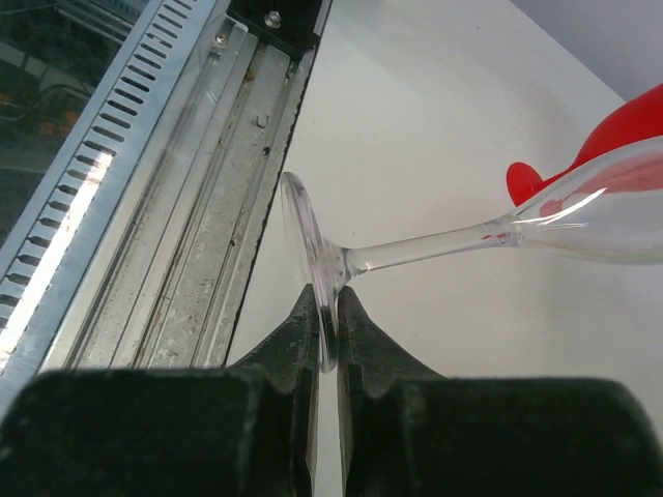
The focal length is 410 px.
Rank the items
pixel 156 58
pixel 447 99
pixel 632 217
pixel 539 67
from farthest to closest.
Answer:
pixel 539 67 → pixel 447 99 → pixel 156 58 → pixel 632 217

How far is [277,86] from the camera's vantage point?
13.09 inches

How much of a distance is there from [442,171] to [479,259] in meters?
0.094

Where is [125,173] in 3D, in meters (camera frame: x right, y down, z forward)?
(-0.130, -0.047, 0.251)

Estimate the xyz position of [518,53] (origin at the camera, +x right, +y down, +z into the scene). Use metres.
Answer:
(0.259, -0.276, 0.566)

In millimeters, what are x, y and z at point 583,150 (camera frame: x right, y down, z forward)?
(248, -97, 399)

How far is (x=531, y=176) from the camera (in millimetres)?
481

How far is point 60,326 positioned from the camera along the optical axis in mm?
210

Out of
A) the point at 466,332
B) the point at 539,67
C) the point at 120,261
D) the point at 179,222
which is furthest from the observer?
the point at 539,67

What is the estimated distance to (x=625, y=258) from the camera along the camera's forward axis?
0.155 metres

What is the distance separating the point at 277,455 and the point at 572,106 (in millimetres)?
701

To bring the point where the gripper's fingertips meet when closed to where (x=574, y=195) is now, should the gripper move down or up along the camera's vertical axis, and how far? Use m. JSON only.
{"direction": "up", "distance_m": 0.037}

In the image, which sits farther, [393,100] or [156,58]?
[393,100]

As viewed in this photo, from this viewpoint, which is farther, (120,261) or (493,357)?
(493,357)

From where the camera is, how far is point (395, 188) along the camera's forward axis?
36.3 cm

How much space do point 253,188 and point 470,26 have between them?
410 millimetres

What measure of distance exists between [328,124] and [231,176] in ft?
0.351

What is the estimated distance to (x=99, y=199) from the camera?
23.9 centimetres

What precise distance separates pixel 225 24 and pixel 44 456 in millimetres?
360

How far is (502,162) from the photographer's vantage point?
0.463 meters

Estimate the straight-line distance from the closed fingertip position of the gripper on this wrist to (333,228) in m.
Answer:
0.170

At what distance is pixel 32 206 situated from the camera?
0.220 metres

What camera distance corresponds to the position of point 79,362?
0.210m

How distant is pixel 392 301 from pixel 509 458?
29.6 centimetres

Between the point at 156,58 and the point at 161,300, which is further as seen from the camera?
the point at 156,58

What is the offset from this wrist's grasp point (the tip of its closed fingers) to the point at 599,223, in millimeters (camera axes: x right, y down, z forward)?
(101, -26, 0)

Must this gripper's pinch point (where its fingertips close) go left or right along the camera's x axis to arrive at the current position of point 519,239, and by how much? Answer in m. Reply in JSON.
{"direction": "right", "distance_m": 0.072}
